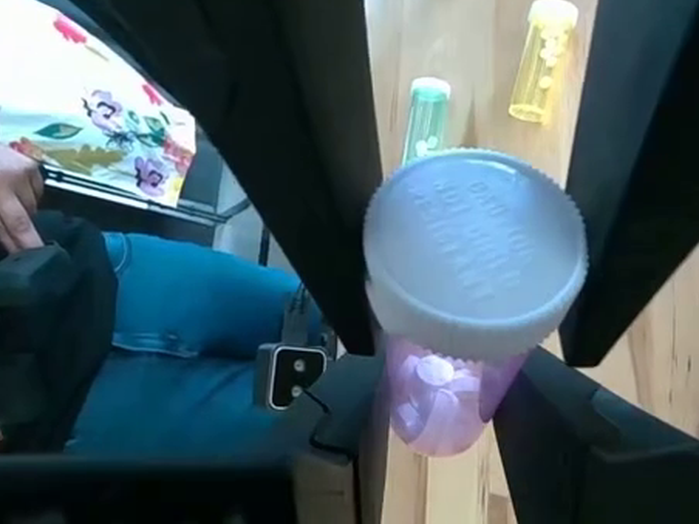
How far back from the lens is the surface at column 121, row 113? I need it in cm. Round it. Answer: 210 cm
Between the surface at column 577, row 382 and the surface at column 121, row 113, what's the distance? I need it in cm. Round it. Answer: 233 cm
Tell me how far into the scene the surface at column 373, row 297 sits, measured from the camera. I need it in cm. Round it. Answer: 6 cm
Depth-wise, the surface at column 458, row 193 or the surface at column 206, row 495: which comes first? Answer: The surface at column 206, row 495
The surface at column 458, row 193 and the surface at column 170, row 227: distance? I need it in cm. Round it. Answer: 243 cm
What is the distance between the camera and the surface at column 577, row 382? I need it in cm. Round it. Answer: 8 cm
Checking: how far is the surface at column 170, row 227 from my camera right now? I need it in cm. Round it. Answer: 235 cm
